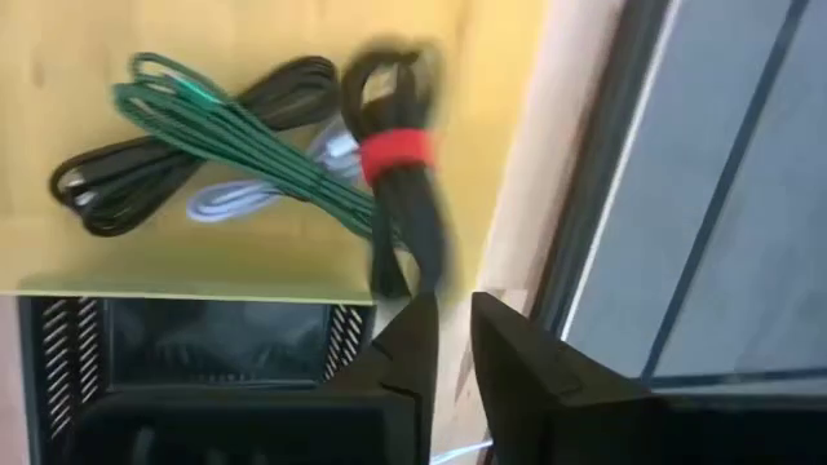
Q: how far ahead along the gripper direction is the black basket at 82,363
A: About 80 millimetres.
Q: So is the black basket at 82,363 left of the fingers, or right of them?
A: Left.
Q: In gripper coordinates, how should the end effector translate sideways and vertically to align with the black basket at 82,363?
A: Left 182 millimetres, down 81 millimetres.
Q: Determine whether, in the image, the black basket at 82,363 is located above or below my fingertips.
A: Below.
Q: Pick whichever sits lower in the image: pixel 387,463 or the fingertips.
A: Pixel 387,463.
